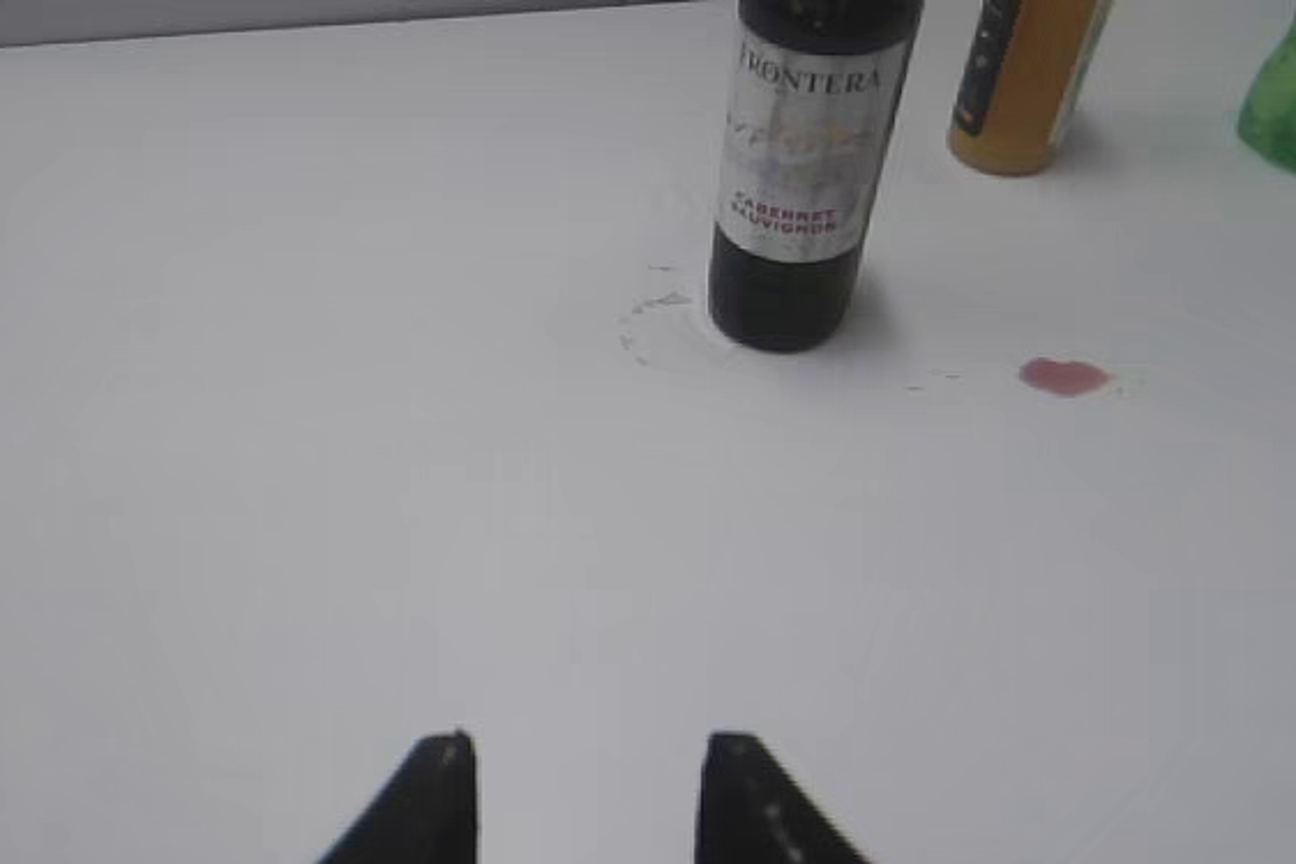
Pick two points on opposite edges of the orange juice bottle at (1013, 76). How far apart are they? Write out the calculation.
Physical span ≈ 5.0 cm
Edge pixels: (967, 64), (1078, 95)
Apparent span = √((1078 - 967)² + (95 - 64)²) = 115 px
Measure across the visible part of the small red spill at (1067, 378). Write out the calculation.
Physical span ≈ 3.3 cm
Edge pixels: (1020, 374), (1107, 382)
Apparent span = √((1107 - 1020)² + (382 - 374)²) = 87 px
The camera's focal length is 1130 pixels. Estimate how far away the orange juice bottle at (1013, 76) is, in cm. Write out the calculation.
Depth = focal length · physical span / apparent span = 1130 · 5.0 / 115 = 49.1 cm
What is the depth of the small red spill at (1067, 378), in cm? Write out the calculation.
Depth = focal length · physical span / apparent span = 1130 · 3.3 / 87 = 42.9 cm
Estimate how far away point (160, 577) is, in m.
0.392
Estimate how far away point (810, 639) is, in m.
0.372
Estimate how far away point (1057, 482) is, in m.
0.413
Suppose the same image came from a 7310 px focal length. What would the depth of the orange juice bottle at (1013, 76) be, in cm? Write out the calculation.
Depth = focal length · physical span / apparent span = 7310 · 5.0 / 115 = 317.8 cm
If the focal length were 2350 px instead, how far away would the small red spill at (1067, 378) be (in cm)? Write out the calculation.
Depth = focal length · physical span / apparent span = 2350 · 3.3 / 87 = 89.1 cm
